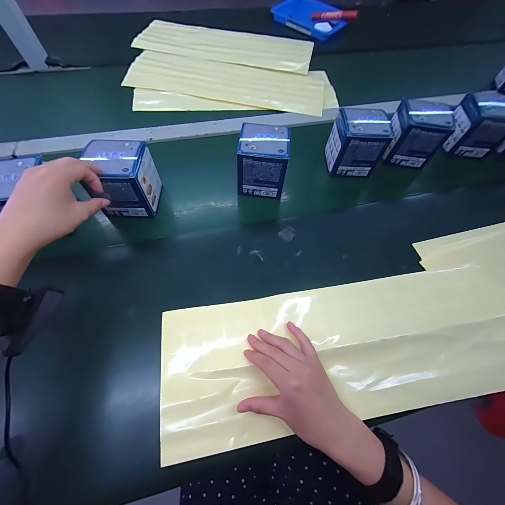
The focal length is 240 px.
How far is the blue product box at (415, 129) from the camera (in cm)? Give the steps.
Edge pixels: (428, 101), (413, 168)
Physical size across the view ≈ 13.7 cm
Apparent size = √((428 − 413)² + (168 − 101)²) = 69 px
Depth = focal length × physical size ÷ apparent size = 240 × 13.7 ÷ 69 = 47.7 cm
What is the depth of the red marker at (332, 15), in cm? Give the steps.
Edge pixels: (311, 16), (358, 15)
Physical size across the view ≈ 14.6 cm
Apparent size = √((358 − 311)² + (16 − 15)²) = 47 px
Depth = focal length × physical size ÷ apparent size = 240 × 14.6 ÷ 47 = 74.6 cm
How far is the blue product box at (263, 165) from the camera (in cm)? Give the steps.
Edge pixels: (263, 125), (263, 197)
Physical size across the view ≈ 12.7 cm
Apparent size = 197 − 125 = 72 px
Depth = focal length × physical size ÷ apparent size = 240 × 12.7 ÷ 72 = 42.3 cm
